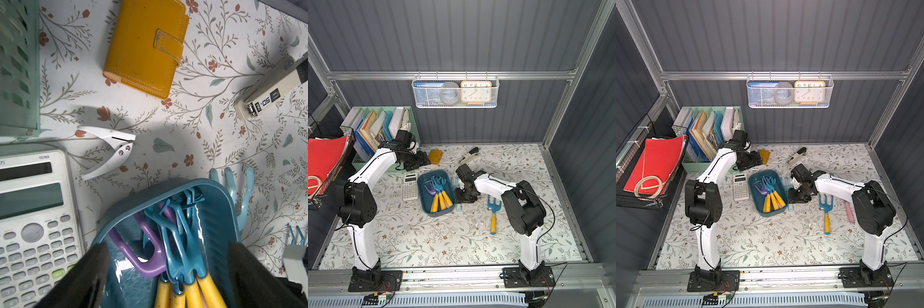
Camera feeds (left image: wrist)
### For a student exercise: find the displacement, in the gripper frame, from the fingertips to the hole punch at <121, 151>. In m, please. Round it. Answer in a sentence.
Go 0.05 m to the left, 0.01 m up and 0.11 m forward.

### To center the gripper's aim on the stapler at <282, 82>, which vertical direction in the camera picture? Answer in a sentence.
The answer is up.

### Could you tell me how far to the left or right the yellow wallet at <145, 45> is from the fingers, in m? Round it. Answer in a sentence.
I'd say 0.02 m to the left.

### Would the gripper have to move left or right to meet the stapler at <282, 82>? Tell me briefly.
My answer: right.

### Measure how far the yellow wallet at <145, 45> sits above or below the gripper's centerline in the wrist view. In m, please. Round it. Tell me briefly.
Target offset 0.10 m up.

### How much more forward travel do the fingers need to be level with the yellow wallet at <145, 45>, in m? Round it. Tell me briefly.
Still 0.15 m.

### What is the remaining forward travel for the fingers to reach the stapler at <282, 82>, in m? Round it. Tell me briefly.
0.19 m from the fingertips.

